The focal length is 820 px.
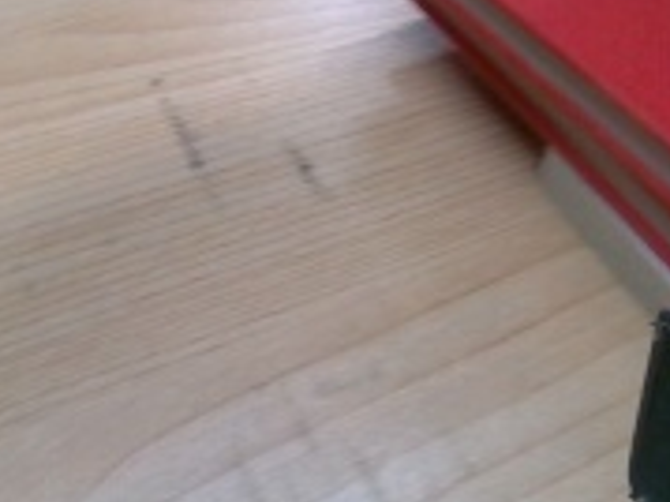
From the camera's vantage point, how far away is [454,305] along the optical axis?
0.164m

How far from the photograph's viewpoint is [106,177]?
0.559 feet

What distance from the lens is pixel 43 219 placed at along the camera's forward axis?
16.2cm

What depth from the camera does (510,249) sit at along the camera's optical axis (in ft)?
0.571

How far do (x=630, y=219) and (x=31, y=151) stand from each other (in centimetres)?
12.2

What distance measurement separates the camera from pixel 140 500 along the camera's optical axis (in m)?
0.132

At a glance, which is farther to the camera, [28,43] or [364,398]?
[28,43]

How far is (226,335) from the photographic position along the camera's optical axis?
6.01 inches

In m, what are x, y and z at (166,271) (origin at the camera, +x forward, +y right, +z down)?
(0.159, -0.034, 0.004)

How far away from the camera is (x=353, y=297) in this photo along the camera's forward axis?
0.162 metres

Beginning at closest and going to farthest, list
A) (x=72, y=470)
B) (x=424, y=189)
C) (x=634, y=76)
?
(x=72, y=470) < (x=634, y=76) < (x=424, y=189)

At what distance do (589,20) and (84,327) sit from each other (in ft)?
0.363

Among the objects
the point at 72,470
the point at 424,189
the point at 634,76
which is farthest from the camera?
the point at 424,189

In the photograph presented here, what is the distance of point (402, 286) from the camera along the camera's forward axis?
0.540 feet

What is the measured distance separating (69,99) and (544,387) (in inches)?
4.67

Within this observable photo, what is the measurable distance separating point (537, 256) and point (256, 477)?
74mm

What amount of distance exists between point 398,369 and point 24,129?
97 mm

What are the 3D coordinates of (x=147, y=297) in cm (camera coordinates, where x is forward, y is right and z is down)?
(15.5, -3.7, 0.9)

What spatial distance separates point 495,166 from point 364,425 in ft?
0.228

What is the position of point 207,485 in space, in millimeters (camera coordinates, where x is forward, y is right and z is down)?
(136, -22, 40)

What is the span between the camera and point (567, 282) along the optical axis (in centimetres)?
17.1

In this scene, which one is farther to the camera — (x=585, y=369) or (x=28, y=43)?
(x=28, y=43)

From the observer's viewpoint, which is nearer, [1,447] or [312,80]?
[1,447]
